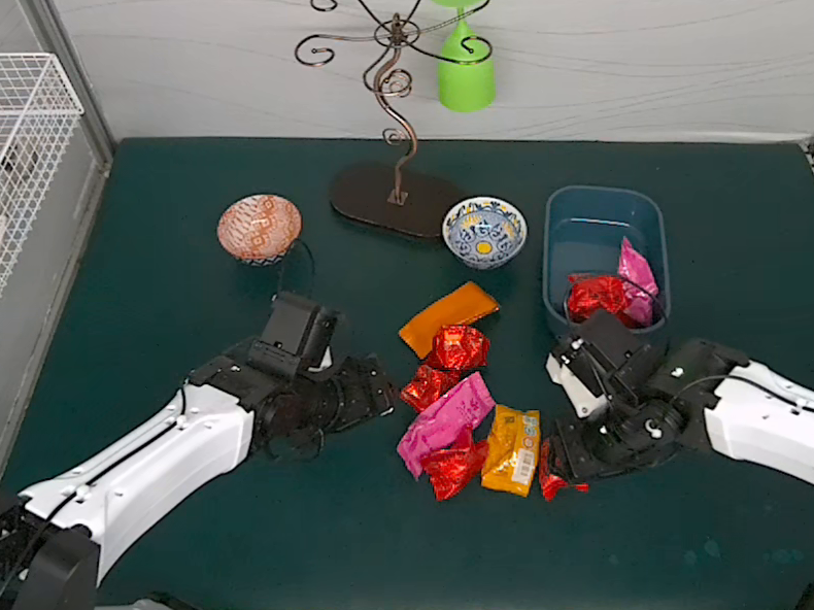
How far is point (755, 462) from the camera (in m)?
0.574
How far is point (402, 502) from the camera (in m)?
0.879
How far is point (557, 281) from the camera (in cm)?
104.9
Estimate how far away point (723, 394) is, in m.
0.578
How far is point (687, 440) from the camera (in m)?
0.602
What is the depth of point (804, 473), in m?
0.534
